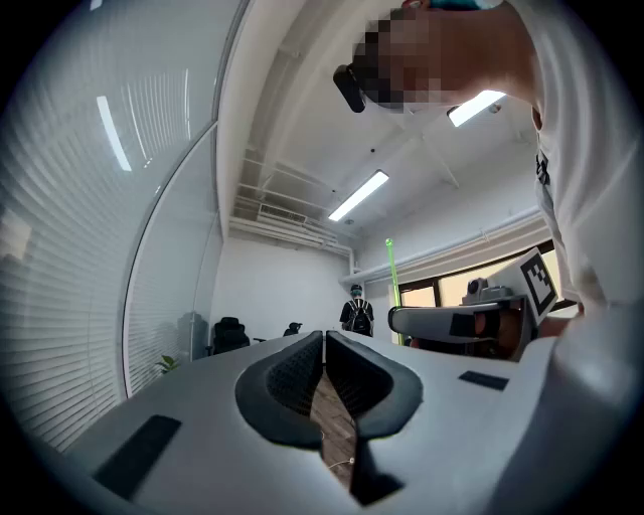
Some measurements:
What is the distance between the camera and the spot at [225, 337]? 4.7 ft
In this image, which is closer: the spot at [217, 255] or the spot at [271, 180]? the spot at [217, 255]
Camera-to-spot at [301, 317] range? 9.8 ft
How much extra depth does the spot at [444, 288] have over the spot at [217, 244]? 1.2 ft
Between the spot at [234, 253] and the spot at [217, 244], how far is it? 2.4 ft
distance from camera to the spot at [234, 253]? 8.7 ft
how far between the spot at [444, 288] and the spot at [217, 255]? 12.8 ft
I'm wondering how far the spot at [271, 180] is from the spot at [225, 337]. 8.3 ft
